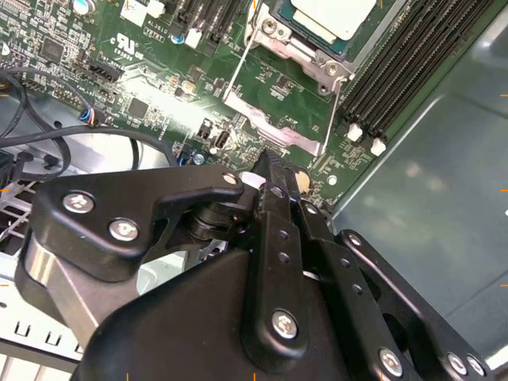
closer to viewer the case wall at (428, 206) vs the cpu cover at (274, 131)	The case wall.
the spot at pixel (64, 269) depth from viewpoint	6.5 centimeters.
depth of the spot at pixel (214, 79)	20.2 centimeters.
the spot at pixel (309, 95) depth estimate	20.8 centimeters.
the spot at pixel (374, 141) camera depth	21.2 centimeters.
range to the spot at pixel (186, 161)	22.6 centimeters.
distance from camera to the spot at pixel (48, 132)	19.9 centimeters.
